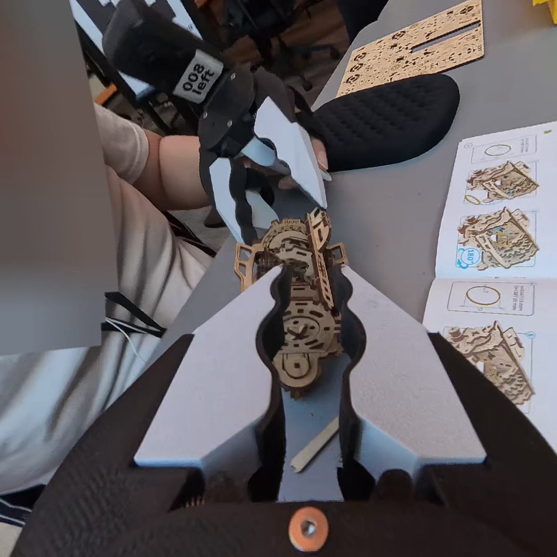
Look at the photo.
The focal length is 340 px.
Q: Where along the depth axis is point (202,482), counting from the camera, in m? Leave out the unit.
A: 0.063
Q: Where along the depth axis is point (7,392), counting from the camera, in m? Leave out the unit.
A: 0.285
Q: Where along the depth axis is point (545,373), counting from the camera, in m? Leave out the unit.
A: 0.150
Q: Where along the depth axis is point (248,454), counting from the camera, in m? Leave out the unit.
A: 0.069
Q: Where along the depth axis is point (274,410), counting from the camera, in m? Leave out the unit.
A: 0.072
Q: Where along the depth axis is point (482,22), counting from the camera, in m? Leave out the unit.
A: 0.390
